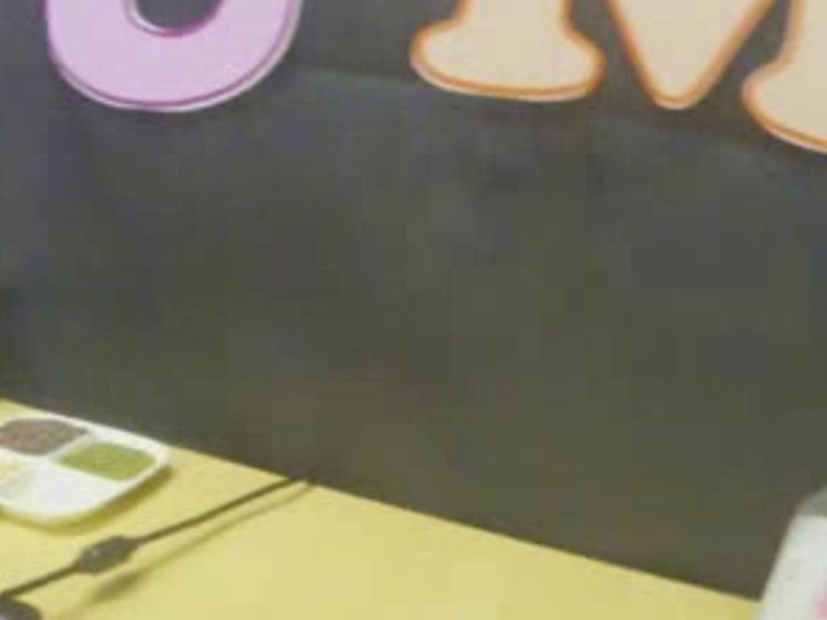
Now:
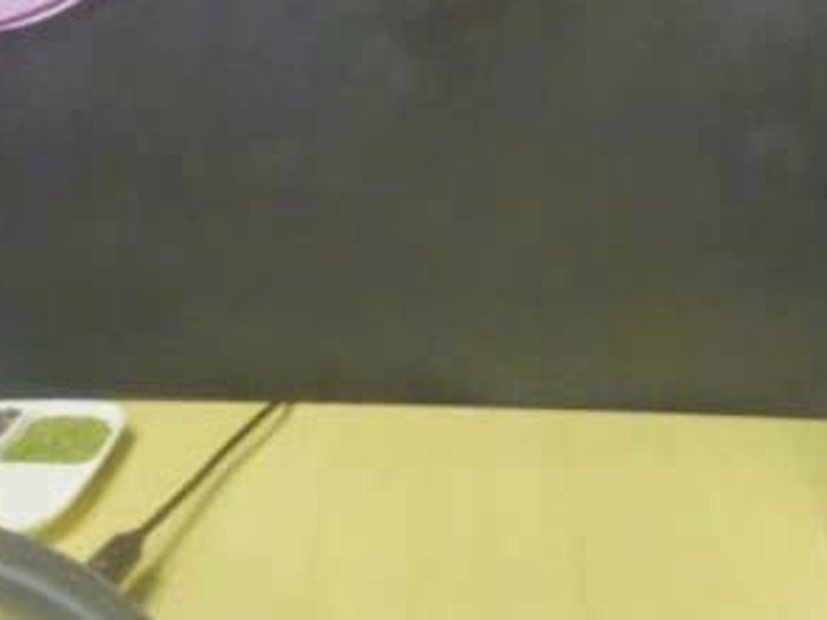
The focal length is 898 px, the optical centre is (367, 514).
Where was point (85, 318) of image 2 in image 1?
[164, 367]
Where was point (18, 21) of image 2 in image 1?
[170, 106]
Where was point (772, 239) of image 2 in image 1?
[754, 419]
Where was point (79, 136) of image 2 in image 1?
[197, 215]
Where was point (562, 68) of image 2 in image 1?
[596, 235]
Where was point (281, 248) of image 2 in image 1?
[333, 346]
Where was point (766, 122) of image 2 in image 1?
[769, 310]
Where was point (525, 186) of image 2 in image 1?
[544, 333]
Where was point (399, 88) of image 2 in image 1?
[458, 229]
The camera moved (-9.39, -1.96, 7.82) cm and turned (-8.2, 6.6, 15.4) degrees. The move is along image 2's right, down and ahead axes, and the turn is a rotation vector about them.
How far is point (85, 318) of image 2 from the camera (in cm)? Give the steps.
In image 1: (164, 367)
Lens distortion: too large to triangulate
Depth ≈ 59.9 cm
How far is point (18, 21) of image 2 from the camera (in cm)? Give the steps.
In image 1: (170, 106)
Lens distortion: too large to triangulate
Depth ≈ 46.0 cm
